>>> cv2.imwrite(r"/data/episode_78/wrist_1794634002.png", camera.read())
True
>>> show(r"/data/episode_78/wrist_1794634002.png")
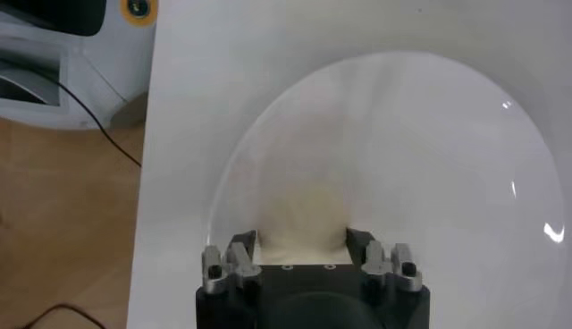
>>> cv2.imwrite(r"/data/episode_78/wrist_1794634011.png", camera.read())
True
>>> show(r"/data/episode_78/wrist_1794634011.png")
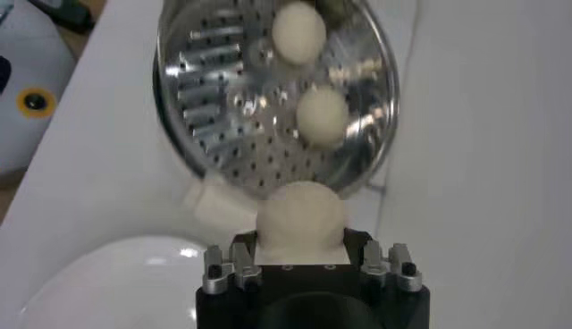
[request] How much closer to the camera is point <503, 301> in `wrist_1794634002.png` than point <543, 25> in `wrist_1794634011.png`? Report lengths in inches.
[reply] 8.1 in.
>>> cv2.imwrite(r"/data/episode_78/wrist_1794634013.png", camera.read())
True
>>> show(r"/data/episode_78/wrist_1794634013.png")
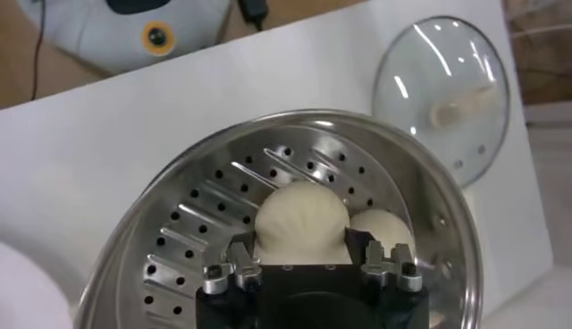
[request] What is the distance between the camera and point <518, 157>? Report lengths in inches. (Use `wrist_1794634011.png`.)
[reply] About 17.6 in.
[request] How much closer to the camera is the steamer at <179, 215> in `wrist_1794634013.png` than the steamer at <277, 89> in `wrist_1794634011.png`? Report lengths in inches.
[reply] 6.1 in.
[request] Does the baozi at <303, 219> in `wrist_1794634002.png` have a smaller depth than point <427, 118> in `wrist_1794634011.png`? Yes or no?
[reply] Yes.
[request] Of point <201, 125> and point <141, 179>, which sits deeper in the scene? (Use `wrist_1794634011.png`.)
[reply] Point <141, 179>.
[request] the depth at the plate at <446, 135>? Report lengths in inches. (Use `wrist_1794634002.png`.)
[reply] About 10.0 in.
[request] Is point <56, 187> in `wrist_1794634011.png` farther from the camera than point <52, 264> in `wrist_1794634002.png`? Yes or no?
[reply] No.
